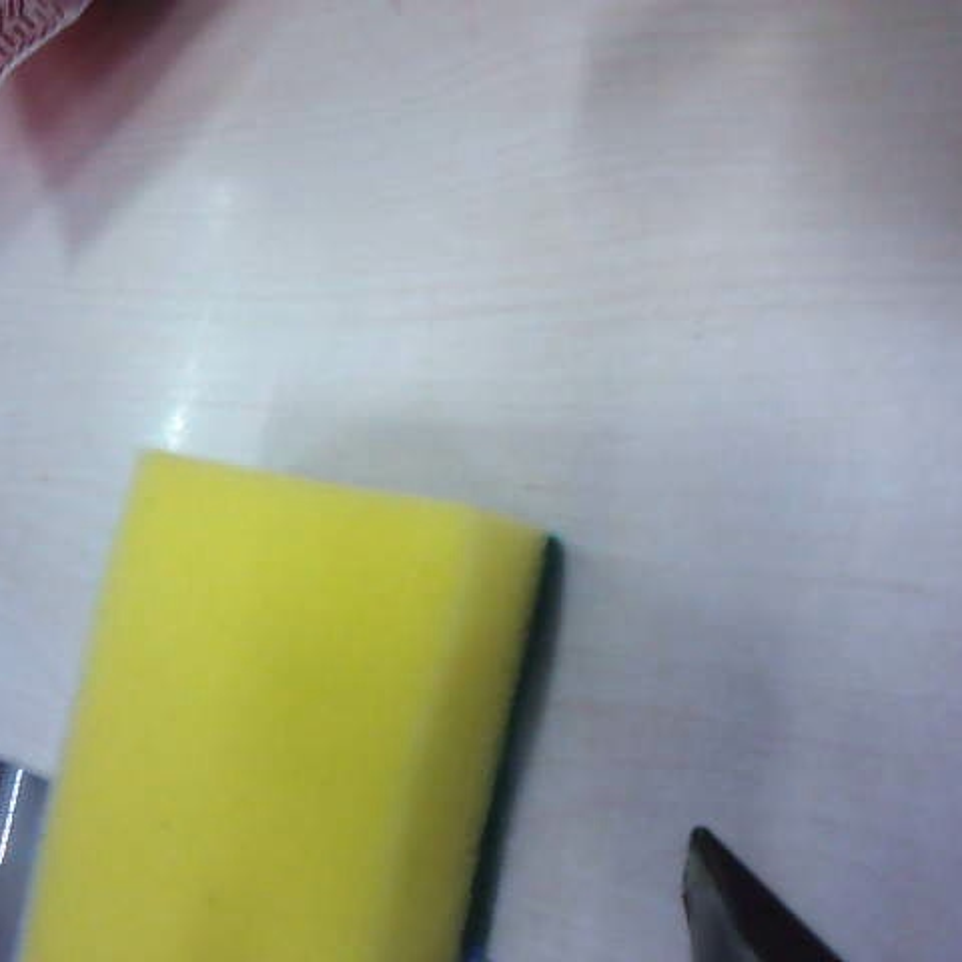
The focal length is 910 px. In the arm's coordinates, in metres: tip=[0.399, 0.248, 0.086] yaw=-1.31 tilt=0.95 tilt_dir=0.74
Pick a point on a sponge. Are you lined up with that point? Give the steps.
Sponge: at (273, 790)
Where the gripper would land, going straight down: (471, 813)
Error right in the picture ~ -0.025 m
Error up in the picture ~ 0.002 m
Picture right, in the arm's axes = (cos(yaw), sin(yaw)) = (cos(-1.31), sin(-1.31)) = (0.258, -0.966)
Picture up, in the arm's axes = (-sin(yaw), cos(yaw)) = (0.966, 0.258)
Move = error right * picture right + error up * picture up = -0.025 * (0.258, -0.966) + 0.002 * (0.966, 0.258) = (-0.005, 0.025) m
Goal = tip + move = (0.399, 0.248) + (-0.005, 0.025) = (0.394, 0.273) m
Distance to move = sqrt((-0.005)**2 + 0.025**2) = 0.025 m
Lined up (within 0.02 m)? 0.025 >= 0.02, so no
